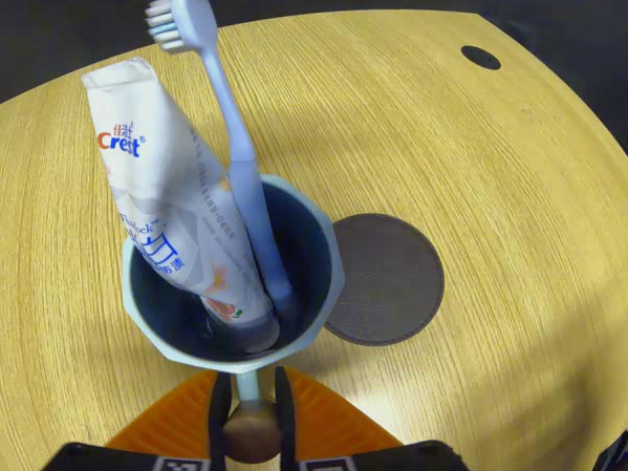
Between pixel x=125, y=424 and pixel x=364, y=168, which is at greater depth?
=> Pixel x=364, y=168
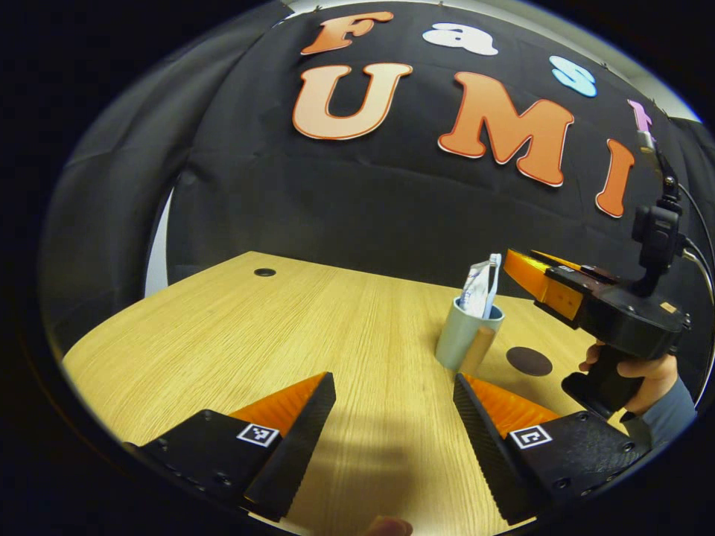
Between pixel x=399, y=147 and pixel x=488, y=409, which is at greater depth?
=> Pixel x=399, y=147
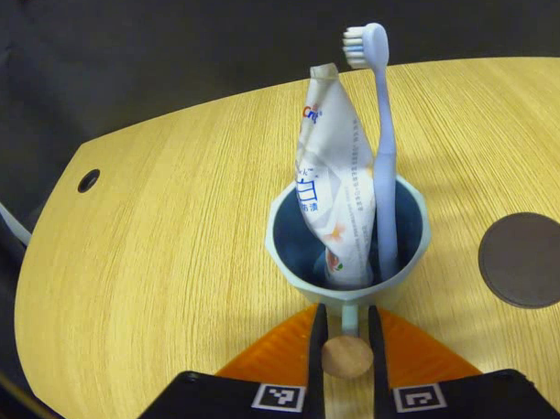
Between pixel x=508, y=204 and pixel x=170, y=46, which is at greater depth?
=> Pixel x=170, y=46
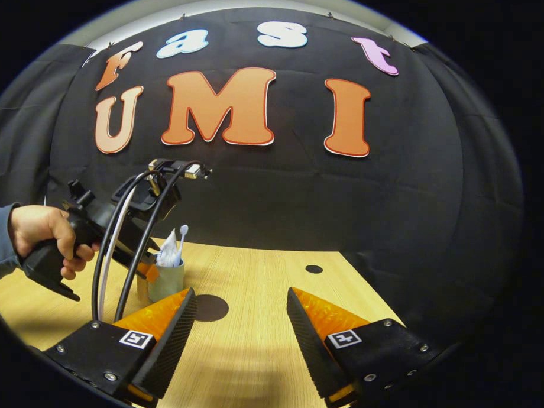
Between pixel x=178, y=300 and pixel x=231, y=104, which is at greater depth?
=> Pixel x=231, y=104
